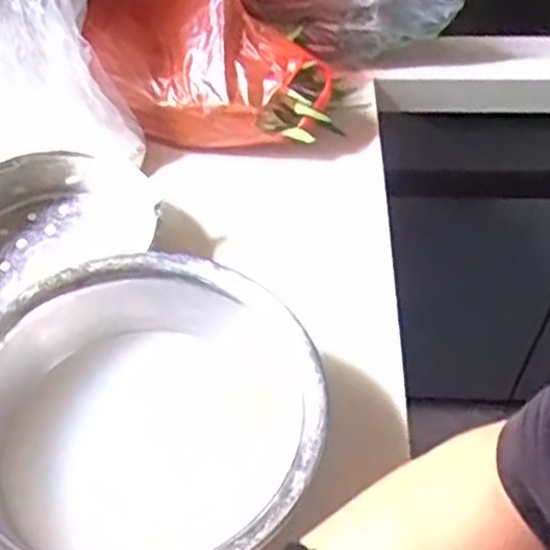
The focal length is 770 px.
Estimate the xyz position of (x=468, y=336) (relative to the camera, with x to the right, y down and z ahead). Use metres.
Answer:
(0.378, 0.122, 1.536)

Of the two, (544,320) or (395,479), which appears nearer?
(395,479)

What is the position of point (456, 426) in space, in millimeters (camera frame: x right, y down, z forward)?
(319, 267, 1370)

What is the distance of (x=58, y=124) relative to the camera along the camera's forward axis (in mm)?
784

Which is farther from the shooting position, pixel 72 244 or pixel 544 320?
pixel 544 320

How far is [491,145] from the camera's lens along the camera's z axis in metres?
1.006

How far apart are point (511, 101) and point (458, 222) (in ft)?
0.973

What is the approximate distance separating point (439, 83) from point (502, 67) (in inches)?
2.92

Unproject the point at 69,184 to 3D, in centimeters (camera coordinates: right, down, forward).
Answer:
(-21.6, -9.5, 80.1)

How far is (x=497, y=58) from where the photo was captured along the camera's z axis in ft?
3.025

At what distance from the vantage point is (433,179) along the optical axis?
1.075 m

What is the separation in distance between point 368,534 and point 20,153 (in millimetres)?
610

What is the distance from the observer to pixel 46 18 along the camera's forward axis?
0.742 metres

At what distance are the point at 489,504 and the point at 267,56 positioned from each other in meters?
0.582

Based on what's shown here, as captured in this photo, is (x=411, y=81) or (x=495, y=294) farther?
(x=495, y=294)

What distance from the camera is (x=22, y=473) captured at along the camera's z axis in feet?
1.981

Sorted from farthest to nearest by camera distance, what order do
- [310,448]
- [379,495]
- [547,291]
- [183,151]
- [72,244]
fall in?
[547,291], [183,151], [72,244], [310,448], [379,495]

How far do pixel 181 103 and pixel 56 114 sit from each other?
128 mm

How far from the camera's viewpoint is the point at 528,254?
1276 millimetres

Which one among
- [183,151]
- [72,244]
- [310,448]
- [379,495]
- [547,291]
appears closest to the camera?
[379,495]

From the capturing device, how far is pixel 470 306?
1.452 m

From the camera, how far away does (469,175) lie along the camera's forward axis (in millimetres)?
1062

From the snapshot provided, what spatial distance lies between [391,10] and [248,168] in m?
0.246
